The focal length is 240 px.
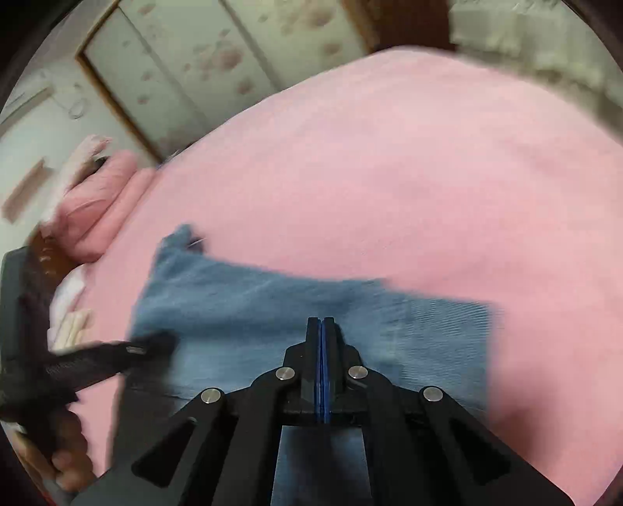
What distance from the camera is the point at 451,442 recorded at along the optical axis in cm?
4.1

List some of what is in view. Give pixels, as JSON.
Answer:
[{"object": "floral wardrobe", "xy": [218, 58]}, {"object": "pink cover", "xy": [428, 175]}, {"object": "jeans", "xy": [272, 311]}]
